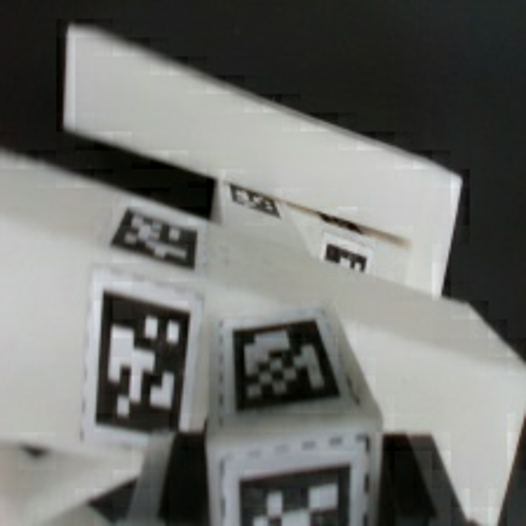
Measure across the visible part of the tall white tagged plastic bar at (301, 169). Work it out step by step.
Physical size ~ 16.9 cm
Edge pixels: (67, 61), (448, 237)
Size in pixels = sqrt((448 - 67)**2 + (237 - 61)**2) = 420 px
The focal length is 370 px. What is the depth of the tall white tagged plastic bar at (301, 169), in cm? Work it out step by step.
Distance from the camera = focal length * physical size / size in pixels = 370 * 16.9 / 420 = 14.9 cm
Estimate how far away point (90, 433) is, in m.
0.102
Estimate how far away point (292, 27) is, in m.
0.176
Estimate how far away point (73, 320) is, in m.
0.096
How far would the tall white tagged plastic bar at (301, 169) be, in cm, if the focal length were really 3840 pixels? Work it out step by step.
Distance from the camera = focal length * physical size / size in pixels = 3840 * 16.9 / 420 = 154.5 cm
